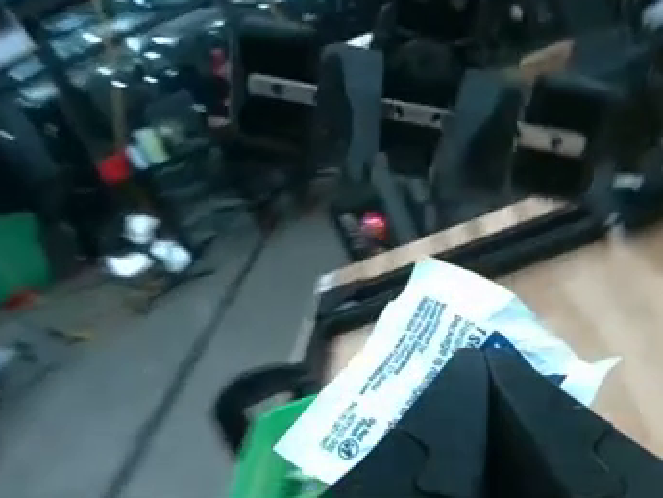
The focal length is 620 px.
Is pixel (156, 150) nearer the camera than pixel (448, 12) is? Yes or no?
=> no
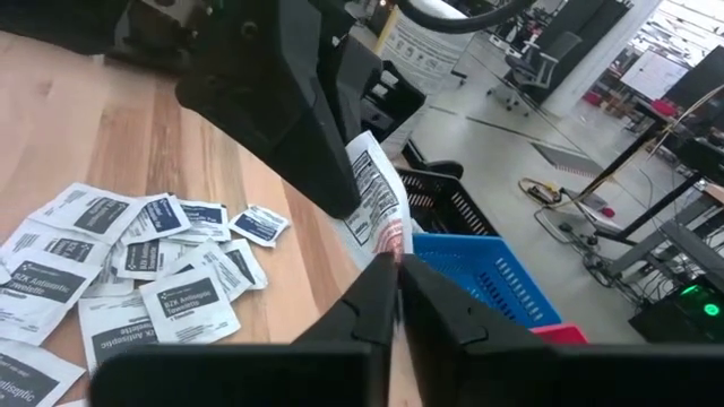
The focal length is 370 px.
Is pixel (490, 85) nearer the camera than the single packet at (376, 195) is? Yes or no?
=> no
